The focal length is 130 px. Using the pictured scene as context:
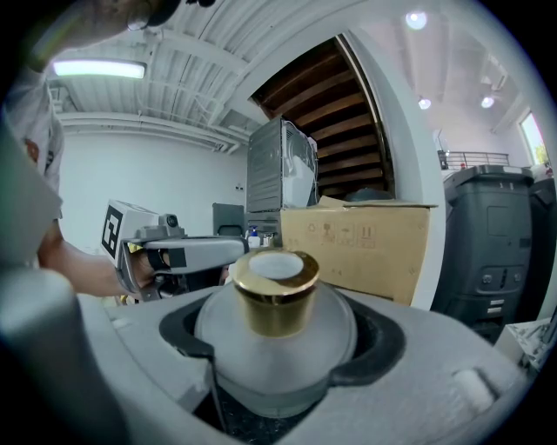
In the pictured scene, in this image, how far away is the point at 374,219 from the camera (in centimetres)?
31.2

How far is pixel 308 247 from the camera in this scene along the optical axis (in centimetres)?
48.6

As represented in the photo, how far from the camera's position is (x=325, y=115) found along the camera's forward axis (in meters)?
1.449

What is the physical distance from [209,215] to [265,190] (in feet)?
6.100

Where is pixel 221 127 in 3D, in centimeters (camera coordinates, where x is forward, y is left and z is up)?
(193.0, 103.9, 165.3)

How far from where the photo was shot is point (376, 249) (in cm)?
31.7

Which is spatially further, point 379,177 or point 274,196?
point 379,177

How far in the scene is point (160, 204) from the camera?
1828 mm

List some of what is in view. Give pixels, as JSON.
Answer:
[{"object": "gold cap", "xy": [275, 288]}, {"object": "round frosted bottle", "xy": [277, 343]}]

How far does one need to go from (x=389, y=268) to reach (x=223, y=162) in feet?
10.372

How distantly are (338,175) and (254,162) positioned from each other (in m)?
1.927

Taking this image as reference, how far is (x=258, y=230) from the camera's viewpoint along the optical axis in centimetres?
120.0

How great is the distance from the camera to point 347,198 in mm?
1375

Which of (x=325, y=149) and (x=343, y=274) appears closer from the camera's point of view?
(x=343, y=274)

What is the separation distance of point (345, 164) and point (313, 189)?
135.3 cm

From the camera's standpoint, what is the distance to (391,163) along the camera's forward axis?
1.918 meters

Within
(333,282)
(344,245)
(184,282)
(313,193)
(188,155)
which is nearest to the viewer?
(184,282)

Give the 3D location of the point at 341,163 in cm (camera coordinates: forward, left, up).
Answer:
(212.3, -110.0, 101.4)
